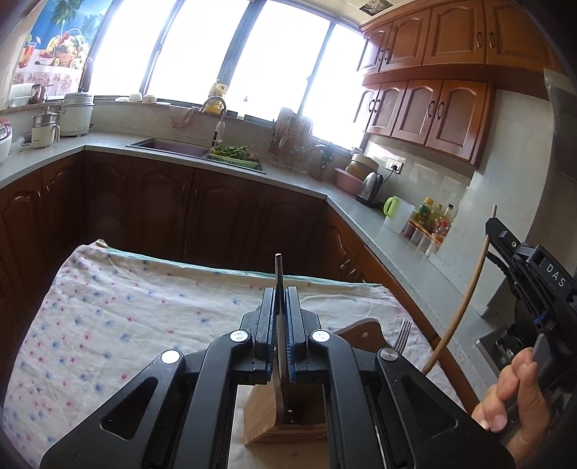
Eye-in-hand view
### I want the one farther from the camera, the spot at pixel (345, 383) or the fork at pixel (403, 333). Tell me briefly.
Looks like the fork at pixel (403, 333).

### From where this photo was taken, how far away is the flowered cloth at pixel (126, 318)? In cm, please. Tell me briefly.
I'd say 26.2 centimeters.

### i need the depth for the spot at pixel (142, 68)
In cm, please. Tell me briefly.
Estimated at 116.2 centimeters.

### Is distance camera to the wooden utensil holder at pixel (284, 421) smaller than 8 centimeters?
No

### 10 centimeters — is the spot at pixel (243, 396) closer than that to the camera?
No

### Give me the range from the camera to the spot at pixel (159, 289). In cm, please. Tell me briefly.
It's roughly 33.9 centimeters from the lens.

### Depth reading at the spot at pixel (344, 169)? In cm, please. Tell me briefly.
161.8 centimeters.

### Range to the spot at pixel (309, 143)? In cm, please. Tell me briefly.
The camera is 138.1 centimeters from the spot at pixel (309, 143).

